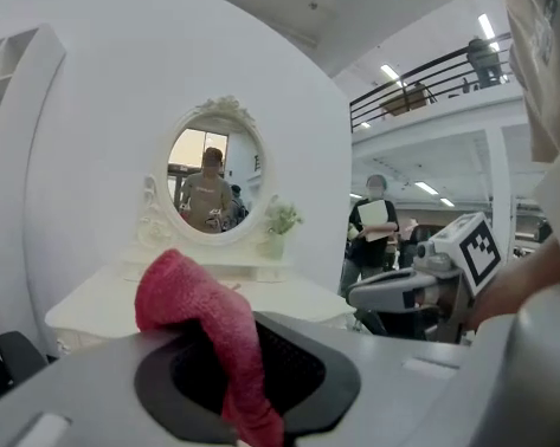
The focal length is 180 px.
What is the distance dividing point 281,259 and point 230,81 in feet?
3.270

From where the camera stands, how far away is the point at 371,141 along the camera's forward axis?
3309 millimetres

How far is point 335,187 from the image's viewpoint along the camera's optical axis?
122.3 centimetres

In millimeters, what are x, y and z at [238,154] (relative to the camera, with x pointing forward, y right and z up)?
(880, -207, 366)

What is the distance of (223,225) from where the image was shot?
849 millimetres

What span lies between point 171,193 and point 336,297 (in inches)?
34.21

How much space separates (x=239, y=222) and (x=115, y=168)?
2.138 ft

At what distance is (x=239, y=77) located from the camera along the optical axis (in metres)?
0.813

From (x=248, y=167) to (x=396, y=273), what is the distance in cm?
83.4

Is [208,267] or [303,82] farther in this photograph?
[303,82]

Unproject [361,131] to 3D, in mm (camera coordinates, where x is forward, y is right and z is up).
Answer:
(3436, 1743, 1865)

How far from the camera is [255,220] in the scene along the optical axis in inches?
35.20

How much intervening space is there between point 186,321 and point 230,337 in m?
0.021

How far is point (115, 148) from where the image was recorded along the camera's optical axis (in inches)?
21.41

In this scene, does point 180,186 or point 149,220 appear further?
point 180,186

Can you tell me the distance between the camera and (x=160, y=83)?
608 millimetres

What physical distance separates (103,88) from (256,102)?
0.811 m

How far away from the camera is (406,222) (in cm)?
596.6

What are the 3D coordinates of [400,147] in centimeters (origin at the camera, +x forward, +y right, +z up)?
(285.5, 218.0, 131.8)

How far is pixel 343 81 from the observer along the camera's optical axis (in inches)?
174.38
